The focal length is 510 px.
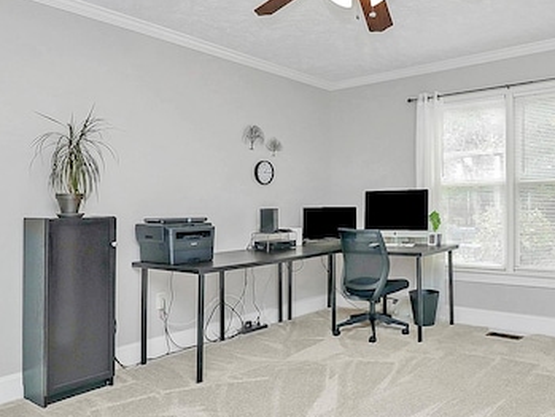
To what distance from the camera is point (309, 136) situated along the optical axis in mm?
5367

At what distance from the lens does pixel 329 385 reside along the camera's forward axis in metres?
3.12

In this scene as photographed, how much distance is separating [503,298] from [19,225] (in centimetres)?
371

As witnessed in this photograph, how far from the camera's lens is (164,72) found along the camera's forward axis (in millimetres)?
4084

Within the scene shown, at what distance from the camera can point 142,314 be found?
3.79 metres

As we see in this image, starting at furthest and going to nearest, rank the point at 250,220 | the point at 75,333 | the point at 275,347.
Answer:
the point at 250,220 → the point at 275,347 → the point at 75,333

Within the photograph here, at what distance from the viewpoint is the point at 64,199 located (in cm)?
325

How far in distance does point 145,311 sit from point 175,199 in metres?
0.87

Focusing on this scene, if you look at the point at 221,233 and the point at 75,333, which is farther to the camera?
the point at 221,233

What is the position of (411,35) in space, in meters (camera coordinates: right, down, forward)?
(1.07, -1.37, 3.96)

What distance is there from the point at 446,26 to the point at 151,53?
2.20 metres

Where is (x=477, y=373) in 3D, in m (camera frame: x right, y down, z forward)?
(1.30, 1.07, 3.18)

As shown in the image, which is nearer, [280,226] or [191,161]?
[191,161]

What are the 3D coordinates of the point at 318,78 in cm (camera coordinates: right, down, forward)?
(45, -136, 536)

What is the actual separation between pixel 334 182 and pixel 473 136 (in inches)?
64.0

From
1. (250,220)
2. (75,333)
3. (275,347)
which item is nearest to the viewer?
(75,333)

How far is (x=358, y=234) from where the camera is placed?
4.11 metres

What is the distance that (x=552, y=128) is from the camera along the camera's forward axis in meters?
4.00

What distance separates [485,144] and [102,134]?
314 cm

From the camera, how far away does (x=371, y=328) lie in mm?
4373

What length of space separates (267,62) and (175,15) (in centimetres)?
126

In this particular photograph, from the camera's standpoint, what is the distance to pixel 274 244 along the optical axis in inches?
176
